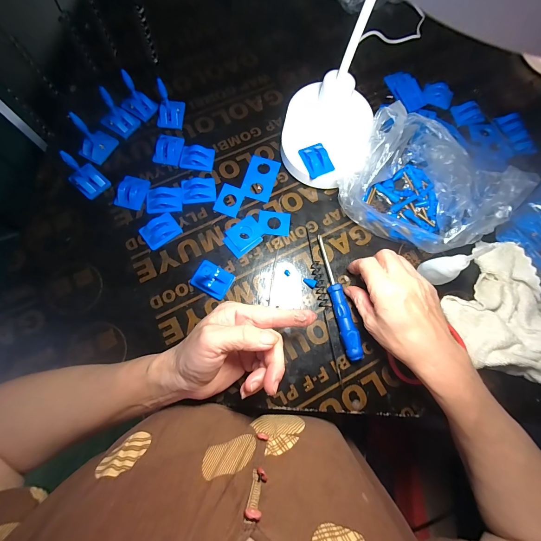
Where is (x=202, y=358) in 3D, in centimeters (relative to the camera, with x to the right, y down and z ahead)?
(-5.7, 7.3, 22.6)

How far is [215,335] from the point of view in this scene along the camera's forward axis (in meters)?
0.226

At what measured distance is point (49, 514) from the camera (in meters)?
0.182

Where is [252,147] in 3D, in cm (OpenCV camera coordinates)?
(-2.5, -17.3, 38.5)

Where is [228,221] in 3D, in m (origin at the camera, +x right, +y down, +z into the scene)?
(-0.055, -0.064, 0.355)

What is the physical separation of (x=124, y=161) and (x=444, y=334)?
436mm

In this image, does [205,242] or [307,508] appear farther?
[205,242]

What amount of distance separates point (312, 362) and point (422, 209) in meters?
0.251

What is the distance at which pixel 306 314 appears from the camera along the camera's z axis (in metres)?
0.267

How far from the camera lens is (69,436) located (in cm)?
24.5

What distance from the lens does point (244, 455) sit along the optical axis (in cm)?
23.2

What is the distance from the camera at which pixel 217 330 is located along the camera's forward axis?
0.229 metres

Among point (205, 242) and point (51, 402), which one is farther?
point (205, 242)

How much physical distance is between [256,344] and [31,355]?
26.5 cm

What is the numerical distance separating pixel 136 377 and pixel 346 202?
0.288 m

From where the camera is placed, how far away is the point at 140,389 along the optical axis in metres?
0.246

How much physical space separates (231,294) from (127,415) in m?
0.157

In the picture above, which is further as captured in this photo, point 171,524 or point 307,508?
point 307,508

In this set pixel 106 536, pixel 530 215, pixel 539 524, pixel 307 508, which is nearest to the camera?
pixel 106 536

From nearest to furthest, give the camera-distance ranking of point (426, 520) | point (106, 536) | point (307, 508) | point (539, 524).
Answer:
1. point (106, 536)
2. point (307, 508)
3. point (539, 524)
4. point (426, 520)

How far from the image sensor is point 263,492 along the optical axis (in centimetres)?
20.6

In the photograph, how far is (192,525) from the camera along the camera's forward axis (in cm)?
17.4

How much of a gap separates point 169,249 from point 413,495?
2.318 feet
